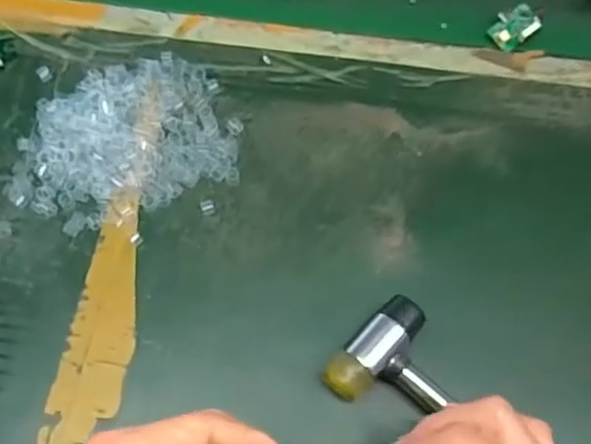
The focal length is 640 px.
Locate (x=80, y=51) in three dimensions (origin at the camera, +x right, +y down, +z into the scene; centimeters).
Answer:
(-14.0, -11.0, 42.6)

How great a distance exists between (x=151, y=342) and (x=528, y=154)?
24.9 cm

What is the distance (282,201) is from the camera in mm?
382

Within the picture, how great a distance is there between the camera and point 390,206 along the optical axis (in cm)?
38.2

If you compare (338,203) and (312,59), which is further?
(312,59)

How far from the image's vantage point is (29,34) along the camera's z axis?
42.7 centimetres

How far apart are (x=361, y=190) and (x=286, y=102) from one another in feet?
0.251

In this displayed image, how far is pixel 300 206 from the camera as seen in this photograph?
381mm

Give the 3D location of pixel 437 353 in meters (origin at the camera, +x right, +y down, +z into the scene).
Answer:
(0.080, 0.075, 0.362)

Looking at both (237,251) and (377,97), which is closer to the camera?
(237,251)

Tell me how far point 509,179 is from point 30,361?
0.976 feet

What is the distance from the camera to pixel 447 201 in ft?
1.272

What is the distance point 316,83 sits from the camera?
0.419 m

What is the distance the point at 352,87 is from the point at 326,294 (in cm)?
13.6

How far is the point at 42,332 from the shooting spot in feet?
1.145

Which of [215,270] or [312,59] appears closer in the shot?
[215,270]

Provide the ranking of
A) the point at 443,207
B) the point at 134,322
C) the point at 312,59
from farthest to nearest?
the point at 312,59, the point at 443,207, the point at 134,322

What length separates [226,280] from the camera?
0.363 meters

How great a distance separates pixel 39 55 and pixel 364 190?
22.9cm

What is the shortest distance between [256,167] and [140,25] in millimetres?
134

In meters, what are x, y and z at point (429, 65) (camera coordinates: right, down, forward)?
(0.083, -0.096, 0.421)

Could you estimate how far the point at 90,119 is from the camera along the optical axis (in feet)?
1.280

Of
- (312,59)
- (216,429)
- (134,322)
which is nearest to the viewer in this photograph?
(216,429)
